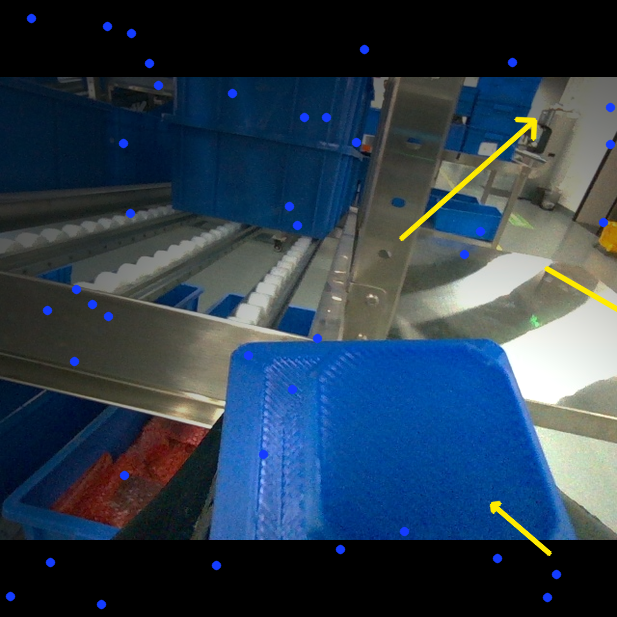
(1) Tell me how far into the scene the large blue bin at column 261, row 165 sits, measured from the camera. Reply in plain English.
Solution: Measured from the camera, the large blue bin at column 261, row 165 is 70.5 cm away.
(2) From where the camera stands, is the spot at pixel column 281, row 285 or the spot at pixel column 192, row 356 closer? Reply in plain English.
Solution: Measured from the camera, the closer of the spot at pixel column 281, row 285 and the spot at pixel column 192, row 356 is the spot at pixel column 192, row 356.
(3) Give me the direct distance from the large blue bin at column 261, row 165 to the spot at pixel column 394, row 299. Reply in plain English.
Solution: A straight line from the large blue bin at column 261, row 165 to the spot at pixel column 394, row 299 would be 44.3 cm long.
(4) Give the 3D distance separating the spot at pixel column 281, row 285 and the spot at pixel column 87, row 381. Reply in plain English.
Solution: Straight-line distance, the spot at pixel column 281, row 285 to the spot at pixel column 87, row 381: 22.9 cm.
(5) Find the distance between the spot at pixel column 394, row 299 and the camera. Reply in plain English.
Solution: The spot at pixel column 394, row 299 appears at a camera distance of 39.2 cm.
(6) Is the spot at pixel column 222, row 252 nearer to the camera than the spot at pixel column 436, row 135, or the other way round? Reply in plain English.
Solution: Of the spot at pixel column 436, row 135 and the spot at pixel column 222, row 252, the shallower in depth is the spot at pixel column 436, row 135.
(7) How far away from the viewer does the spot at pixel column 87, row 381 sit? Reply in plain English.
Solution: Seen from the camera, the spot at pixel column 87, row 381 lies at a depth of 31.6 cm.
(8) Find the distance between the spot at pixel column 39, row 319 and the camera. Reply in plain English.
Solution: The spot at pixel column 39, row 319 sits 29.9 cm from the camera.
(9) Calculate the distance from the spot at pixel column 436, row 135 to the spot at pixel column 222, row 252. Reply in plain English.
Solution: The distance from the spot at pixel column 436, row 135 to the spot at pixel column 222, row 252 is 43.6 cm.
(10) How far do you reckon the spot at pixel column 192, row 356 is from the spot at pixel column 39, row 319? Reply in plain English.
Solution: The distance separating the spot at pixel column 192, row 356 and the spot at pixel column 39, row 319 is roughly 12.3 cm.
